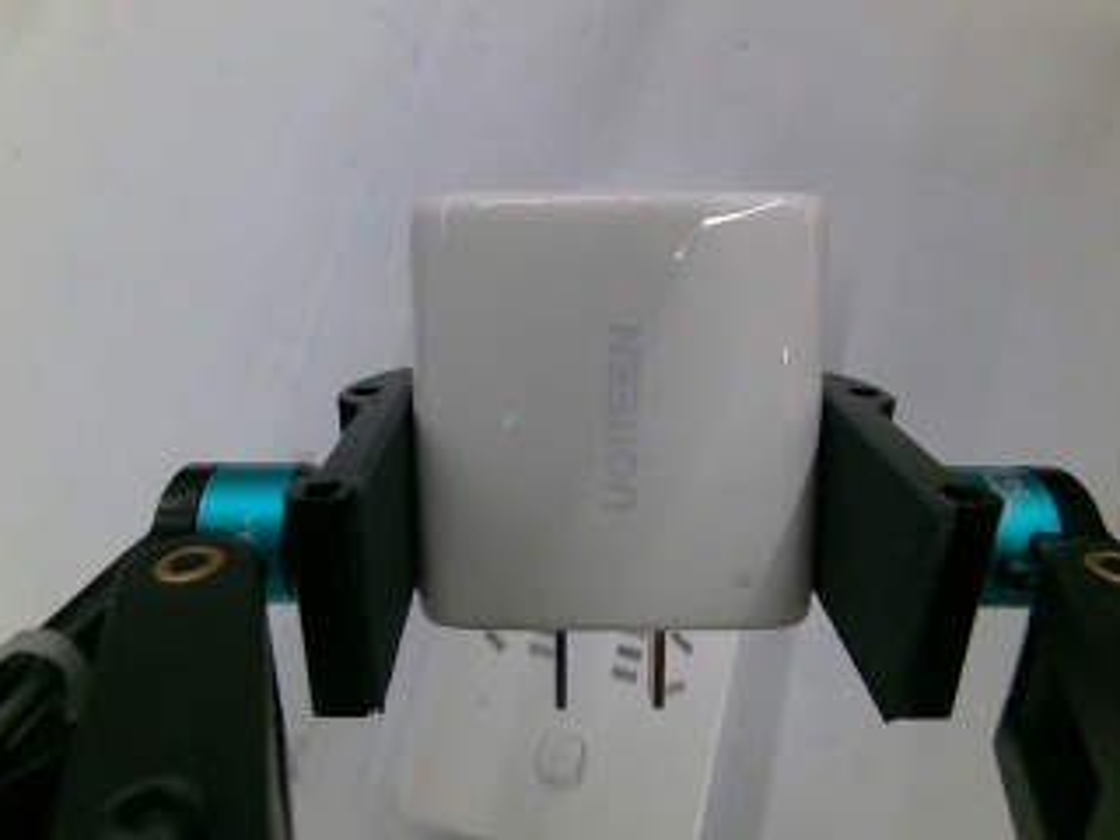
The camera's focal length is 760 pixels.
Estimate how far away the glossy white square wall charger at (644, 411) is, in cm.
9.0
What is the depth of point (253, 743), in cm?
5.1
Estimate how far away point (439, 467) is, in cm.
9.3
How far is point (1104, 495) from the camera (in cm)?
26.7
